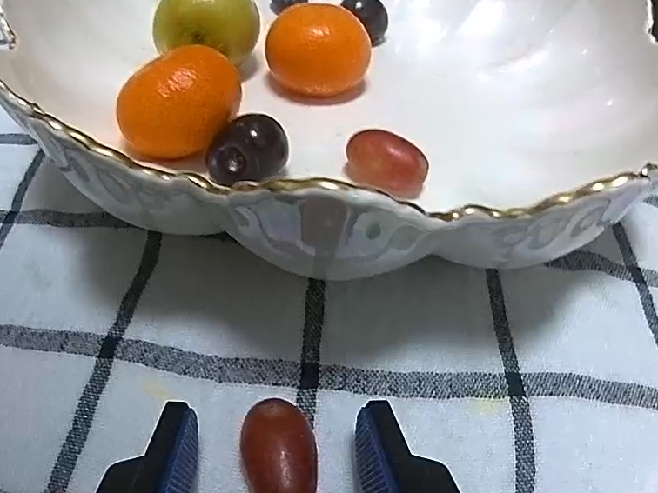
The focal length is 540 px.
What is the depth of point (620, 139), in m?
0.165
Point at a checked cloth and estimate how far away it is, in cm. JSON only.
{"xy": [574, 412], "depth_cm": 13.2}
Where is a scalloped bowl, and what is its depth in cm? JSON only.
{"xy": [530, 80], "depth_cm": 23.0}
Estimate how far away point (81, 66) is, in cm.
21.0
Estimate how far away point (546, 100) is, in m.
0.219
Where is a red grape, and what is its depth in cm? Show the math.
Position in the image: (279, 471)
Opposite edges: (240, 461), (318, 461)
Span in pixels = 318 − 240 = 78 px
Physical span ≈ 1.8 cm
Depth = focal length × physical span ÷ span in pixels = 540 × 1.8 ÷ 78 = 12.5 cm
